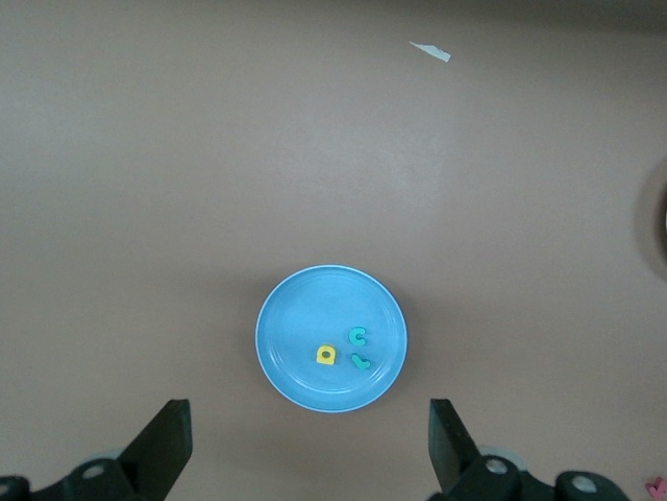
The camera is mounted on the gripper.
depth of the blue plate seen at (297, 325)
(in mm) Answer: Roughly 548 millimetres.
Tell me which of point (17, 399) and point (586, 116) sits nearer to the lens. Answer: Point (586, 116) is nearer the lens.
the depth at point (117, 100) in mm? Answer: The camera is 533 millimetres from point (117, 100).
